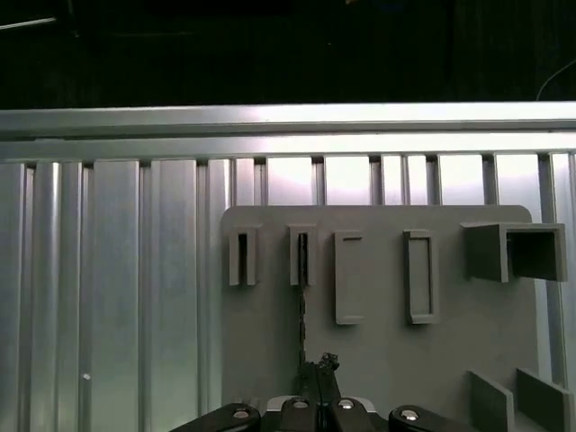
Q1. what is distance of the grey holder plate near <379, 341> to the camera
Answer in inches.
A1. The camera sees the grey holder plate near <379, 341> at a depth of 9.1 inches.

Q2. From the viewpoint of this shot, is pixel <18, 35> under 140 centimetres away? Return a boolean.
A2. True

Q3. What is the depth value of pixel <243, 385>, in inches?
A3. The estimated depth of pixel <243, 385> from the camera is 9.1 inches.

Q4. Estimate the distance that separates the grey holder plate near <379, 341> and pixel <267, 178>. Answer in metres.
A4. Between the grey holder plate near <379, 341> and pixel <267, 178>, the distance is 0.130 metres.

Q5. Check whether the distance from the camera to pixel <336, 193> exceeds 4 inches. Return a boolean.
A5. True

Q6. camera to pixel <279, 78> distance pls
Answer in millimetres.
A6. The camera is separated from pixel <279, 78> by 1038 millimetres.

